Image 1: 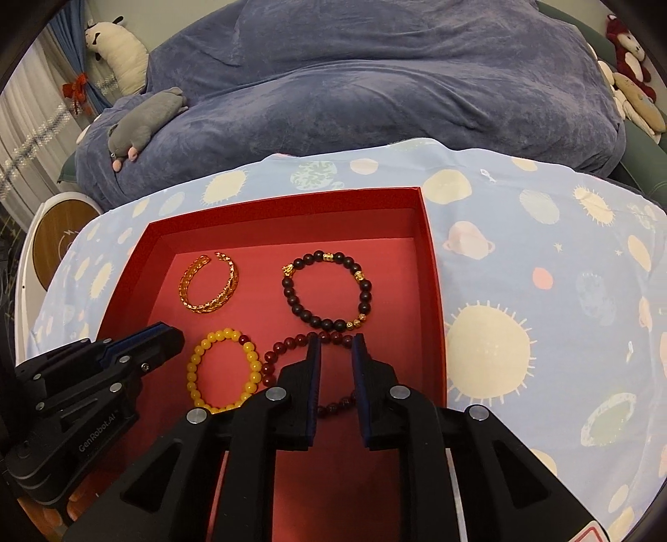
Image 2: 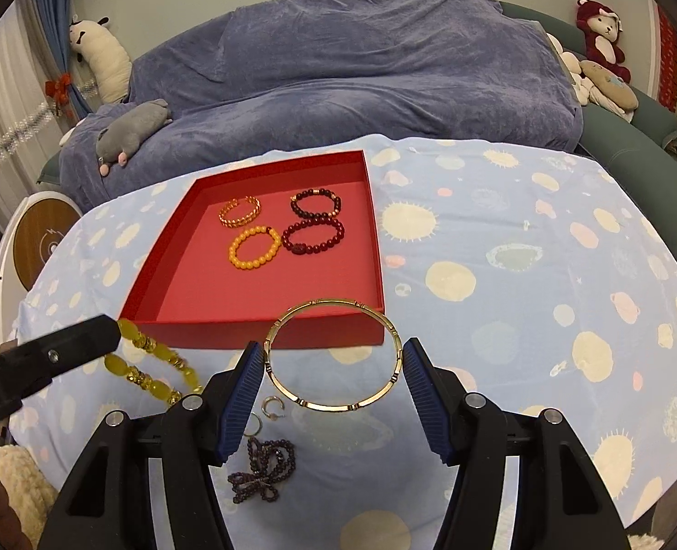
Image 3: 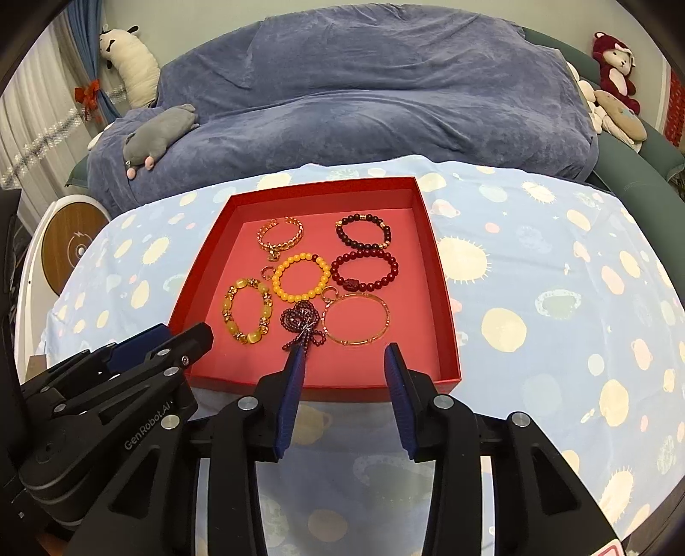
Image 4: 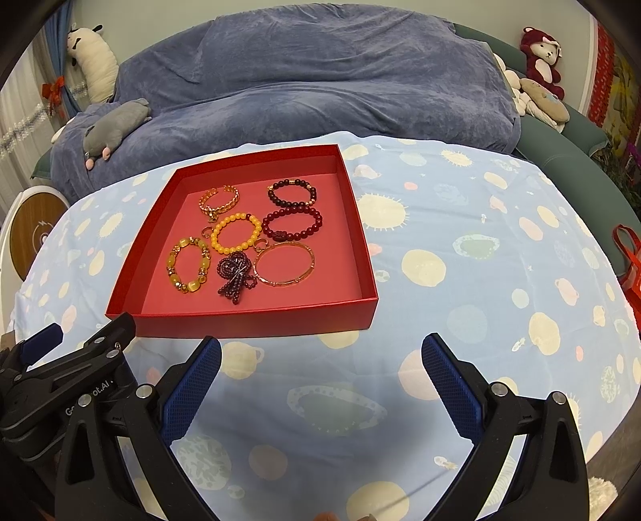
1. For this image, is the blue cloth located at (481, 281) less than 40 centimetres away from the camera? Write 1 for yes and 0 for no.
1
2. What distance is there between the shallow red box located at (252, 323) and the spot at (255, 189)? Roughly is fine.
about 22 centimetres
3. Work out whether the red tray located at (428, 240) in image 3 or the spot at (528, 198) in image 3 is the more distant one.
the spot at (528, 198) in image 3
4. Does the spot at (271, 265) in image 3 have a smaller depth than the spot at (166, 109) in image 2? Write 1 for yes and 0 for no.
1
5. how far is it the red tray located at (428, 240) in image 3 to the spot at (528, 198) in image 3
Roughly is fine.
about 23 centimetres
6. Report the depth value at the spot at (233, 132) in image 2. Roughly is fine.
about 81 centimetres
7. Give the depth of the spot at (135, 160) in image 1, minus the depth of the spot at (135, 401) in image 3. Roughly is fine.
64 centimetres
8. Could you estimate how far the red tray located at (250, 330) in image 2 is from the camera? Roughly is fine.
about 20 centimetres
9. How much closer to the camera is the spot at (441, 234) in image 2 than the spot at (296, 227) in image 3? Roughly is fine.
4 centimetres
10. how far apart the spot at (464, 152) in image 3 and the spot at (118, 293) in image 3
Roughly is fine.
about 96 centimetres
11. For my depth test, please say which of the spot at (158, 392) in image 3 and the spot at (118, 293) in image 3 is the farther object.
the spot at (118, 293) in image 3
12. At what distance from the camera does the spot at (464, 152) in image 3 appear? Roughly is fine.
about 71 centimetres
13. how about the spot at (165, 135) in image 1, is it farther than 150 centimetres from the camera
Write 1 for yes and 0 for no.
0
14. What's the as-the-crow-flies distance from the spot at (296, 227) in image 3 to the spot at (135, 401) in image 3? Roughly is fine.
about 29 centimetres
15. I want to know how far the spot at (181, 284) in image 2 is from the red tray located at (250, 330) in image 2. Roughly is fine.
about 15 centimetres
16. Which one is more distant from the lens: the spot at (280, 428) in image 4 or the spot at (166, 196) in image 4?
the spot at (166, 196) in image 4
